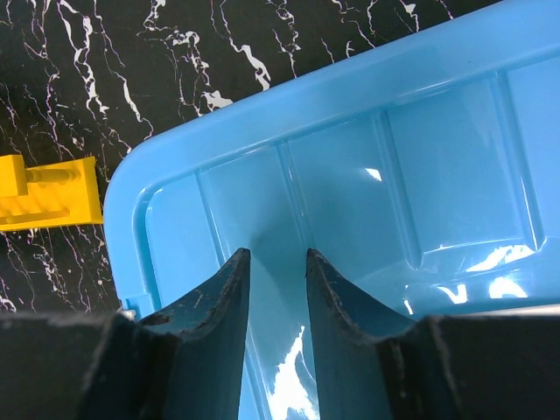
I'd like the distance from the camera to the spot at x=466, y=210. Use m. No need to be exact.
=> 0.12 meters or so.
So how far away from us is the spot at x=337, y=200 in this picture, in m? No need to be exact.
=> Around 0.14 meters.
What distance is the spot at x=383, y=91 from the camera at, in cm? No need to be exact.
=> Roughly 12 centimeters from the viewpoint.
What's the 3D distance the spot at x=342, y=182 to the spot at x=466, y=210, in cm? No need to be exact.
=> Straight line: 5 centimeters.
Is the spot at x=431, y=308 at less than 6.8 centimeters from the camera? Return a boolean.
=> false
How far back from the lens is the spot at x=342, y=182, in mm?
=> 137 millimeters from the camera.
